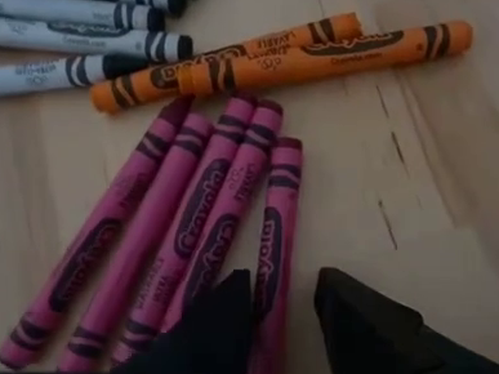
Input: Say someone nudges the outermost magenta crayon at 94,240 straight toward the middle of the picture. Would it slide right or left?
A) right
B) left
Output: A
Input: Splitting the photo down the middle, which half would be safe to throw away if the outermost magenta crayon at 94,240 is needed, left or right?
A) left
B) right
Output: B
